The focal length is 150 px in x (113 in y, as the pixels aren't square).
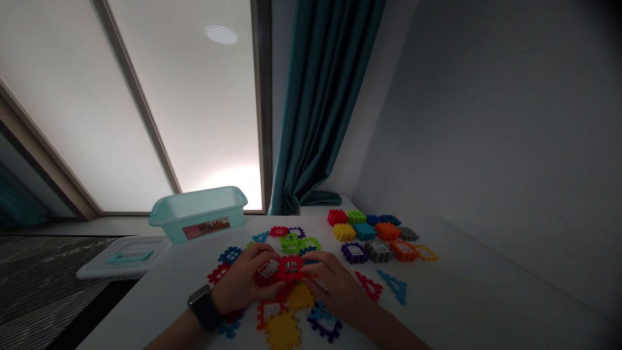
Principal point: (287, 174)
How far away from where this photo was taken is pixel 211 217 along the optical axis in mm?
437

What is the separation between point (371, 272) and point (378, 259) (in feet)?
0.153

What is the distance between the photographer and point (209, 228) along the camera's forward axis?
17.75 inches

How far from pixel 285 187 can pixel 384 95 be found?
938 mm

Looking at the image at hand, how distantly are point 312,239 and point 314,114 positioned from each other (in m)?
0.764

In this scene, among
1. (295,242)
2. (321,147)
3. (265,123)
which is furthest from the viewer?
(265,123)

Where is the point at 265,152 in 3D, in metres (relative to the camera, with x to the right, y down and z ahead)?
(-0.155, -0.212, 1.077)

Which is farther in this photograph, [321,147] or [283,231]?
[321,147]

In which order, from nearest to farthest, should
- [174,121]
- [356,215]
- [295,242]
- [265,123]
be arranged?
[295,242] < [356,215] < [265,123] < [174,121]

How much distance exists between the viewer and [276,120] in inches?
36.66

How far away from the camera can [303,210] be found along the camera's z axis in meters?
1.054

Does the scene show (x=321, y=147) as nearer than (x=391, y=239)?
No

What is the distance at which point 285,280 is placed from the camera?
27.2 centimetres

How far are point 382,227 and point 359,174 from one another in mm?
742

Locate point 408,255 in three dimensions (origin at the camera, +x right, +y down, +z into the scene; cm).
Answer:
(31.1, 27.6, 38.8)

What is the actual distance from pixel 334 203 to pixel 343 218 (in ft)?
2.010

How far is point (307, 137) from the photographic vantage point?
867mm

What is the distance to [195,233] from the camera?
438 mm

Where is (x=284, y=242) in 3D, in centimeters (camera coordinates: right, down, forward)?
(-1.0, 25.8, 43.0)

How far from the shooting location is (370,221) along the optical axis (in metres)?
0.518

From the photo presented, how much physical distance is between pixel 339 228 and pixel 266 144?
82.6cm

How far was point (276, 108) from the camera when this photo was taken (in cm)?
89.7

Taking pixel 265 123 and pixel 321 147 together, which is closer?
pixel 321 147
